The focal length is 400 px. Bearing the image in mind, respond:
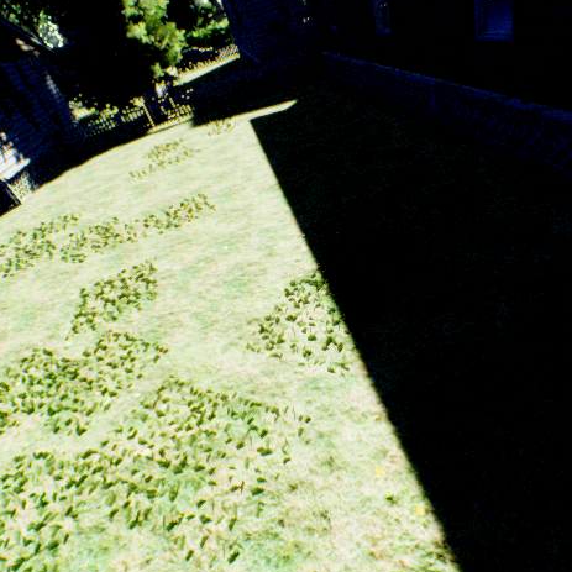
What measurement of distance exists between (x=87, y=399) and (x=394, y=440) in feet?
13.6

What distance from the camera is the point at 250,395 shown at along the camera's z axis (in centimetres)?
474

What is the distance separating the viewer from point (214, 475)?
13.5 feet

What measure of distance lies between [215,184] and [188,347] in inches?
245

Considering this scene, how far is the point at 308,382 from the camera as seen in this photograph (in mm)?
4610

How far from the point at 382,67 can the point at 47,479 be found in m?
12.1

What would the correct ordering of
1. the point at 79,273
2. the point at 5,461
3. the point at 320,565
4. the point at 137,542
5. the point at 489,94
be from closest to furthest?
1. the point at 320,565
2. the point at 137,542
3. the point at 5,461
4. the point at 489,94
5. the point at 79,273

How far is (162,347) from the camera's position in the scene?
19.4 ft

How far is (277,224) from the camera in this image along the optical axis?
7882 mm

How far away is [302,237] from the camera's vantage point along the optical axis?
716 cm

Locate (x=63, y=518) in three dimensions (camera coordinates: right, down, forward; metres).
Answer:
(-2.23, 2.33, 4.33)

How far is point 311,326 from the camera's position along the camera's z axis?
5.29 meters

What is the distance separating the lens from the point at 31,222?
13160 mm

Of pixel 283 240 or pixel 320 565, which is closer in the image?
pixel 320 565

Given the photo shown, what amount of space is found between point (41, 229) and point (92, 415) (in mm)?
8996

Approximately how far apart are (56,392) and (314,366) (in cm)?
374

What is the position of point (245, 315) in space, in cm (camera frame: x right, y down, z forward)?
(-59, 42, 594)

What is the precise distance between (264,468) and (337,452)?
73cm

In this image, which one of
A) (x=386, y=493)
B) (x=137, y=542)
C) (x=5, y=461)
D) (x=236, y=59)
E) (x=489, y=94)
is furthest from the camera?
(x=236, y=59)

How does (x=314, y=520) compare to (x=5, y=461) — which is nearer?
(x=314, y=520)

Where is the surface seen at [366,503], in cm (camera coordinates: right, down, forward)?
(69, 183, 342)

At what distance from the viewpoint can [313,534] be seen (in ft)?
11.1

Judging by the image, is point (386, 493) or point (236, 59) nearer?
point (386, 493)
